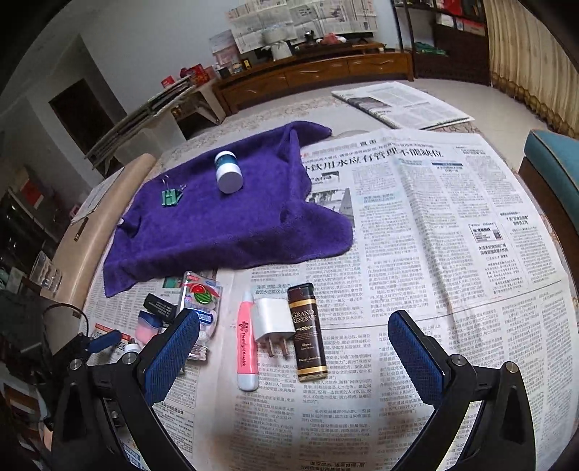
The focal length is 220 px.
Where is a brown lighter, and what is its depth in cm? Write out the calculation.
Location: (308, 344)
Edge pixels: (294, 333), (320, 330)
Size in the image = √((320 - 294)² + (333 - 330)²) = 26 px
Physical size ≈ 2.0 cm
Distance from the camera = focal length · physical size / size in the image = 220 · 2.0 / 26 = 16.9 cm
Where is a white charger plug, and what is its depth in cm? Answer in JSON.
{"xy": [272, 322], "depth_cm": 15.4}
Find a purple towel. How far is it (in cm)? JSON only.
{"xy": [202, 233], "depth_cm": 27.1}
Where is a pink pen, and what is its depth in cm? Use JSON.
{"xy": [248, 375], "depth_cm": 15.2}
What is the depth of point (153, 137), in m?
1.160
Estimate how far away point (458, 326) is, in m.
0.131
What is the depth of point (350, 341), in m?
0.157
